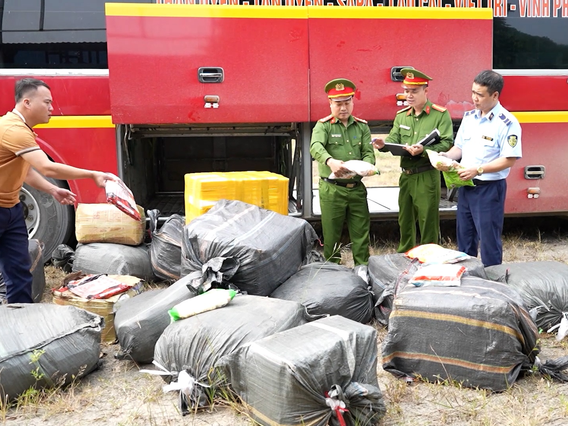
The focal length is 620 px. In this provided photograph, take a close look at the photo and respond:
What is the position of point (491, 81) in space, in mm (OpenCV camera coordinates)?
(1378, -872, 4092)

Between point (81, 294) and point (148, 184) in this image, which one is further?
point (148, 184)

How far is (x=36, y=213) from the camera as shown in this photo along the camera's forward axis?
5446 millimetres

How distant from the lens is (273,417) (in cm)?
259

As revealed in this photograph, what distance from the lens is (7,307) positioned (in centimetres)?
342

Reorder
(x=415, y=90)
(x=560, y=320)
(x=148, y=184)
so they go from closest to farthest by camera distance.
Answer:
(x=560, y=320) < (x=415, y=90) < (x=148, y=184)

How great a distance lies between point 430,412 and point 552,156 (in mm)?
3650

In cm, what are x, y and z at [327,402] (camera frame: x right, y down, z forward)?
(18, 77, 252)

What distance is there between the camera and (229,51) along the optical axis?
511cm

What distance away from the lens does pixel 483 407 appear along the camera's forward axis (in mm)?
2857

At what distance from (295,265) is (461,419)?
5.44 feet

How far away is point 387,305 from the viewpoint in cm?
397

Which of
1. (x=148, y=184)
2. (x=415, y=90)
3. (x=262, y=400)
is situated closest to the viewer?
(x=262, y=400)

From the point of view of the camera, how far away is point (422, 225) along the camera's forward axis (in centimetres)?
486

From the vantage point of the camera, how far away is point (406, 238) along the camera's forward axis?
16.5ft

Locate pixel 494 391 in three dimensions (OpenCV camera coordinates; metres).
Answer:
(1.04, 0.88, 3.04)

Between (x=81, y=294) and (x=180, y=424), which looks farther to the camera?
(x=81, y=294)

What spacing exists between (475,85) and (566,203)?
2346mm

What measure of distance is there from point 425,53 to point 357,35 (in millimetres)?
616

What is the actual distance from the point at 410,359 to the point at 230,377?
950 mm

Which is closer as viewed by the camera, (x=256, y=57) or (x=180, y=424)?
(x=180, y=424)

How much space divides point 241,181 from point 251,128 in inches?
40.5

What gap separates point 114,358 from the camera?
3671 millimetres
